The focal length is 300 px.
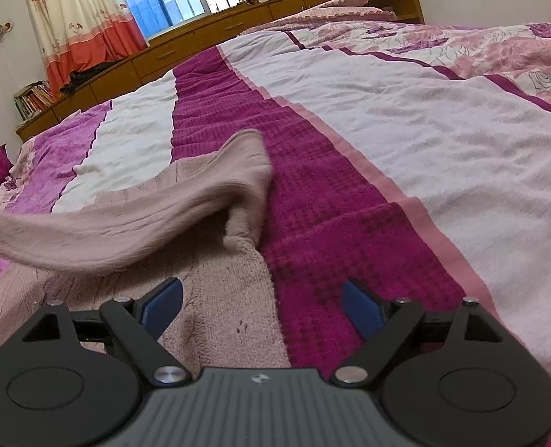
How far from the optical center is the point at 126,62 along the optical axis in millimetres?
1969

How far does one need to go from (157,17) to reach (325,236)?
3.073 meters

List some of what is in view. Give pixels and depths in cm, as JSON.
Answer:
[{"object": "dusty-pink knitted sweater", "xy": [221, 307], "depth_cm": 16.7}]

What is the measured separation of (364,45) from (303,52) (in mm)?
205

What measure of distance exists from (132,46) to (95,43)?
1.120 ft

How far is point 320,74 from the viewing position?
0.495 m

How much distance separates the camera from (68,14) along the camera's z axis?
5.609 ft

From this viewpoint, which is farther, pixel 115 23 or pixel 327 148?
pixel 115 23

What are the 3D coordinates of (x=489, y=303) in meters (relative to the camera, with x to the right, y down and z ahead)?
(0.107, 0.041, 0.122)

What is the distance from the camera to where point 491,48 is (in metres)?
0.294

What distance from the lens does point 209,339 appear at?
15.3cm

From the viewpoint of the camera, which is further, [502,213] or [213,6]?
[213,6]

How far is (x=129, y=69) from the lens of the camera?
1.995m

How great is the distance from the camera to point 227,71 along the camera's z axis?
847mm

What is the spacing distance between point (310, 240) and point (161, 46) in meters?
2.460

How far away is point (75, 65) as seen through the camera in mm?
1920

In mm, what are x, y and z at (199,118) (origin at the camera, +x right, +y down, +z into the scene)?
(-143, -197, 544)

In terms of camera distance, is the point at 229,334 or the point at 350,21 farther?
the point at 350,21
